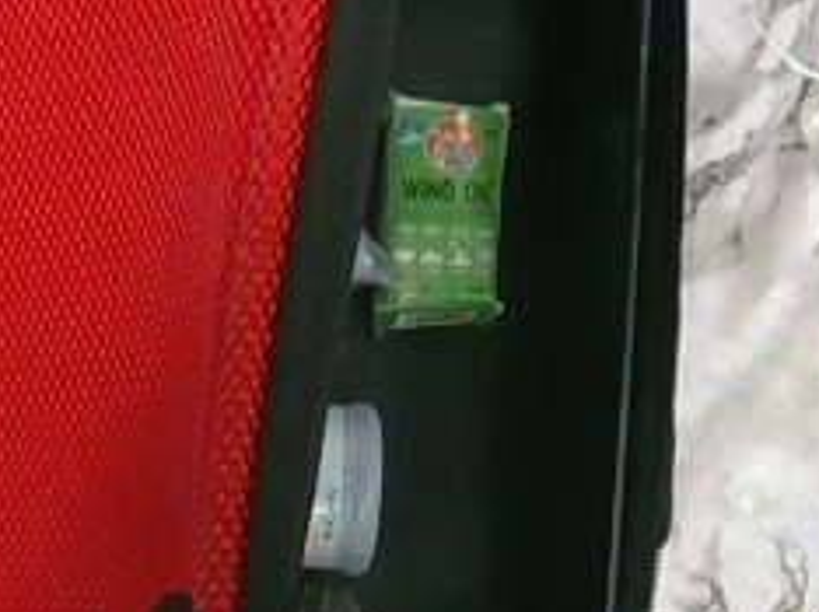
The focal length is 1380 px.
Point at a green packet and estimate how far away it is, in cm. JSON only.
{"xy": [439, 148], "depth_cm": 37.2}
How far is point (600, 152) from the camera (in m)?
0.358
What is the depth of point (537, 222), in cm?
37.9
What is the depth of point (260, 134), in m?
0.130
